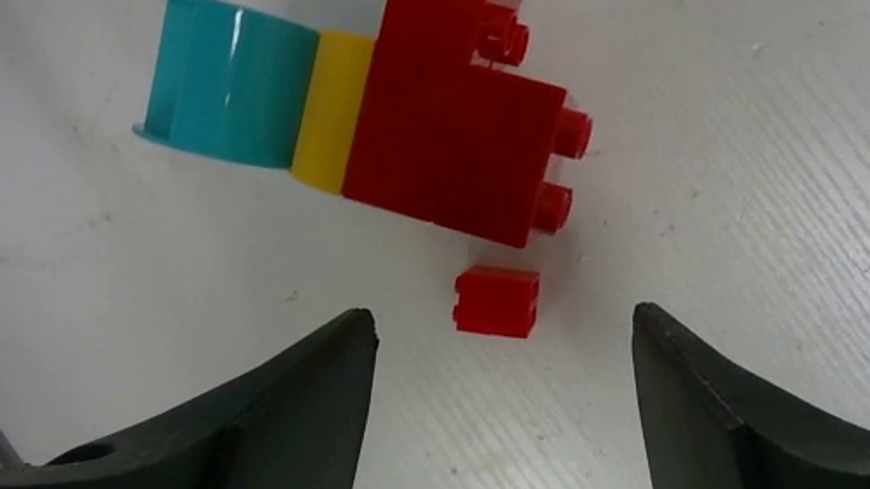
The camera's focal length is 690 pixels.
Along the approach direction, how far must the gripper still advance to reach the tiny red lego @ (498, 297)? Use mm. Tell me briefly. Roughly 22 millimeters.
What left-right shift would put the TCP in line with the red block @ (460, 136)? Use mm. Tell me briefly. From here, 7 millimeters left.
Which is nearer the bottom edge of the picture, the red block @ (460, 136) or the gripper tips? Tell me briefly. The gripper tips are nearer the bottom of the picture than the red block @ (460, 136).
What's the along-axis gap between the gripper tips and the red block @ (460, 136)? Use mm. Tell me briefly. 16 millimeters along the approach axis.
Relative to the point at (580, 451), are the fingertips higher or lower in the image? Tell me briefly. In the image, the fingertips appear higher than the point at (580, 451).
